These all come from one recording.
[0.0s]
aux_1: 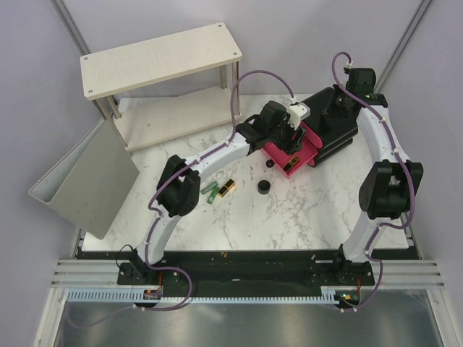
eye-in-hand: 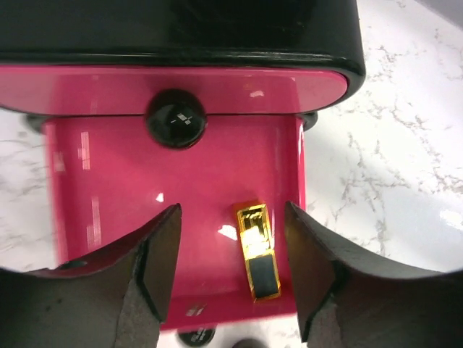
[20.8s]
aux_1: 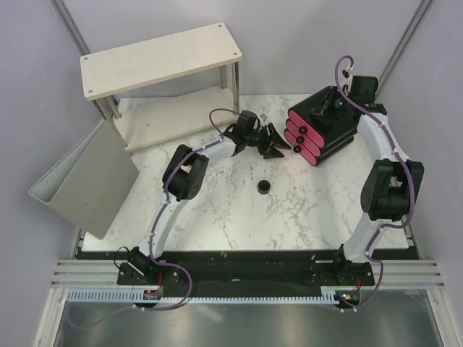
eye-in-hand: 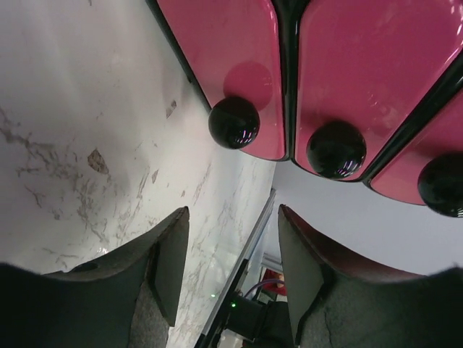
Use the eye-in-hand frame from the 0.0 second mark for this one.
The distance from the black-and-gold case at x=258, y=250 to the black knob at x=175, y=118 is 12.6 centimetres.
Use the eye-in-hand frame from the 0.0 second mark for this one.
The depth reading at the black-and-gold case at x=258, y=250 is 21.6 centimetres.
